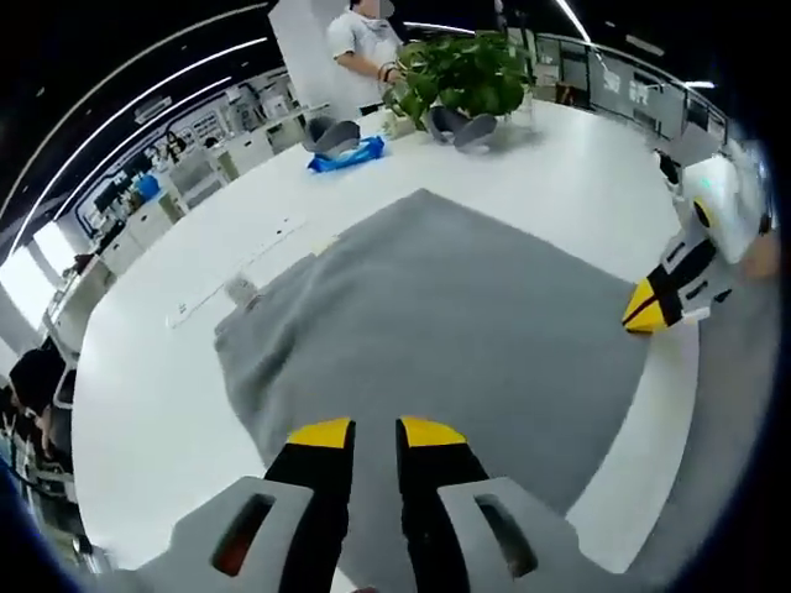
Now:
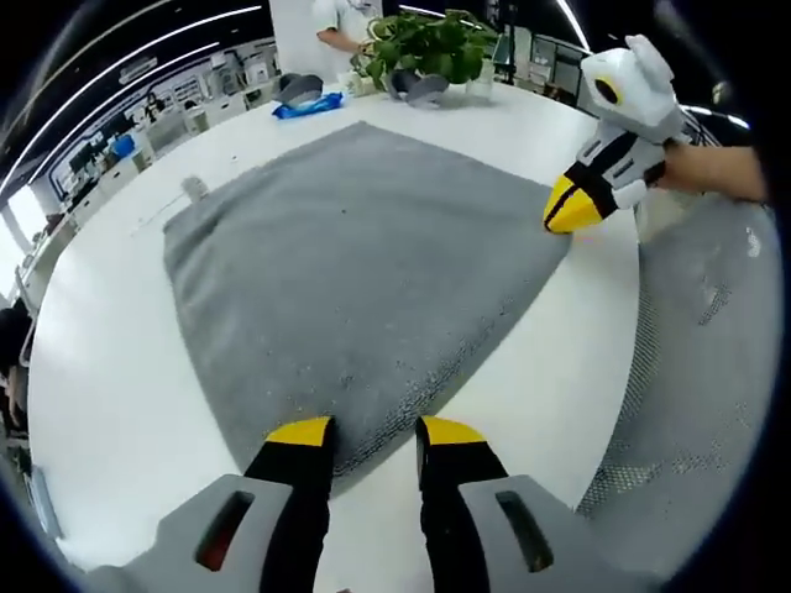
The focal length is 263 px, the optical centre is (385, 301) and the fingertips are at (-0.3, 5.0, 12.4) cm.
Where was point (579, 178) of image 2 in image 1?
[659, 284]
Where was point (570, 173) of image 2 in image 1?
[652, 277]
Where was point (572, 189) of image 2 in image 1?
[652, 299]
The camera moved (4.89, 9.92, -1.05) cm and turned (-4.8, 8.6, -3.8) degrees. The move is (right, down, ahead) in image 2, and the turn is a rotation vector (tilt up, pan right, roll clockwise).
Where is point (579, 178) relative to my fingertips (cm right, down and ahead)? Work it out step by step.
In image 1: (659, 284)
Lens distortion: too large to triangulate
Estimated depth ~ 16.0 cm
Right of the camera ~ 16.6 cm
Down from the camera ~ -10.5 cm
Offset = (right, down, depth) - fingertips = (16.6, -10.5, 16.0) - (-0.3, 5.0, 12.4) = (16.9, -15.5, 3.6) cm
Is that point where the fingertips would close? no
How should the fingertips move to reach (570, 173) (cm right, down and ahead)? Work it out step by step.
In image 1: (652, 277)
Lens distortion: too large to triangulate
Estimated depth ~ 16.9 cm
Right of the camera ~ 16.4 cm
Down from the camera ~ -11.3 cm
Offset = (right, down, depth) - fingertips = (16.4, -11.3, 16.9) - (-0.3, 5.0, 12.4) = (16.7, -16.3, 4.5) cm
Is that point where the fingertips would close? no
